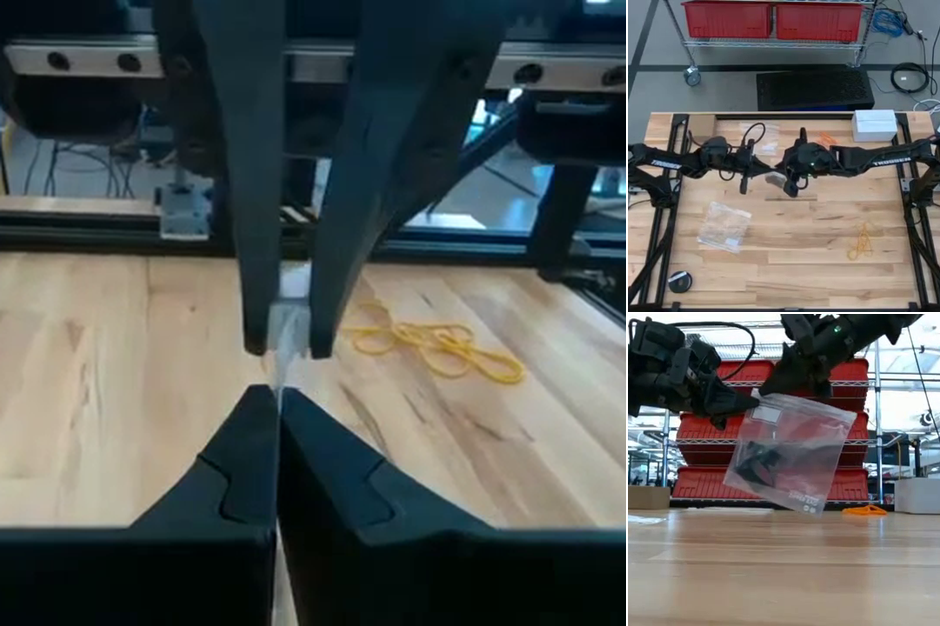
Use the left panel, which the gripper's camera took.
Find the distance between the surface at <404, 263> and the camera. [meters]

About 0.650 meters.

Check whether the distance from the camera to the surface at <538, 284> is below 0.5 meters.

Nope

